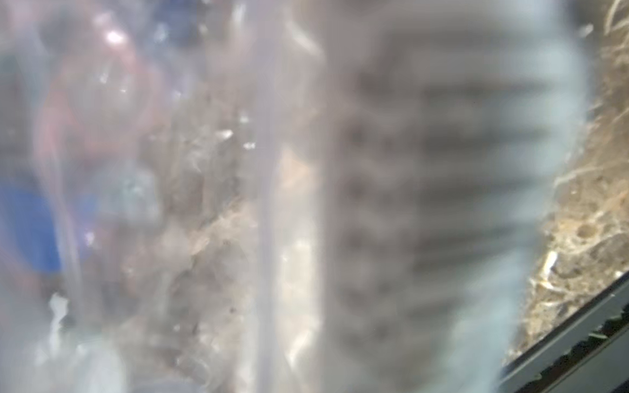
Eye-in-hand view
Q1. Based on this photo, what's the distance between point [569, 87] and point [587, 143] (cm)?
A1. Approximately 2.3 centimeters.

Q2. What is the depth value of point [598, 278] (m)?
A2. Approximately 0.188 meters.

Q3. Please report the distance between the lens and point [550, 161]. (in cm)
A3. Approximately 17.4 centimeters.

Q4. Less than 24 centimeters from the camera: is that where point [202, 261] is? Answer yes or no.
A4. Yes.

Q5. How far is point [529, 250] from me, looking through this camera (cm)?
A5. Approximately 17.7 centimeters.

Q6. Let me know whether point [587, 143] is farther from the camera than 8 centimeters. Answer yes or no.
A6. Yes.

